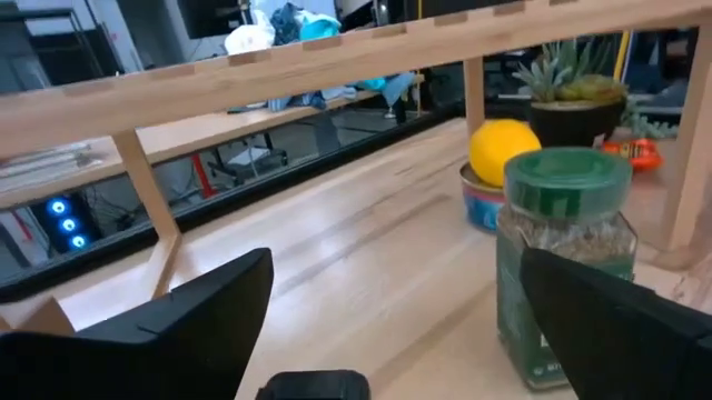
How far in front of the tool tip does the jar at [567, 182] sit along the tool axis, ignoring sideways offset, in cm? In the gripper's forward direction, the gap from the tips to the jar at [567, 182] measures 3 centimetres.
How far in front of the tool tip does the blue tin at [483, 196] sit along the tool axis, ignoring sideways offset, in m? In the pointing direction, the distance still to close between the jaws and the blue tin at [483, 196] is 0.18 metres.
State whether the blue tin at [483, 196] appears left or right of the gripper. To bring the tool in line with the blue tin at [483, 196], nudge it right.
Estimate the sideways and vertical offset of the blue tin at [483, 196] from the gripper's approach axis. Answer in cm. Aligning the claw with the blue tin at [483, 196] in the gripper's own frame takes 9 centimetres to the right and 4 centimetres down.
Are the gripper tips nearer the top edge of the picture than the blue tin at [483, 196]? No.
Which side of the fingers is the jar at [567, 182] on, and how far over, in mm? The left/right gap between the gripper fingers and the jar at [567, 182] measures 67 millimetres to the right.
